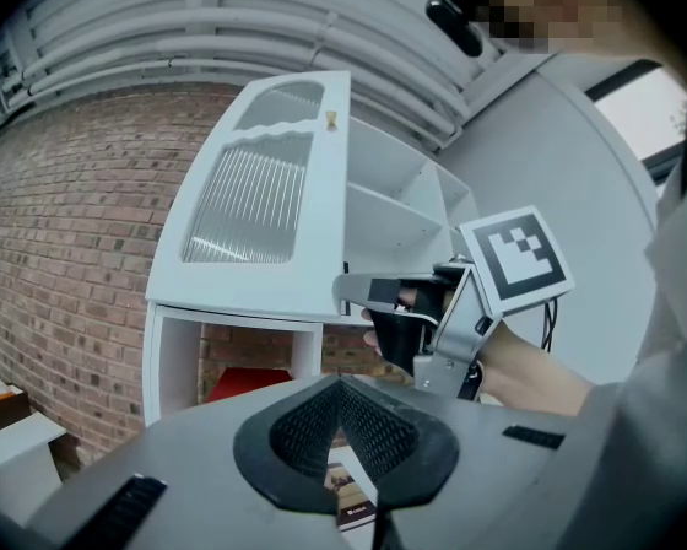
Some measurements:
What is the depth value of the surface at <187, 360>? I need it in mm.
~295 mm
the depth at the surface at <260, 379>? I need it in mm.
~363 mm
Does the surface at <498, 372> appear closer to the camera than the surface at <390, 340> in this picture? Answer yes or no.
yes
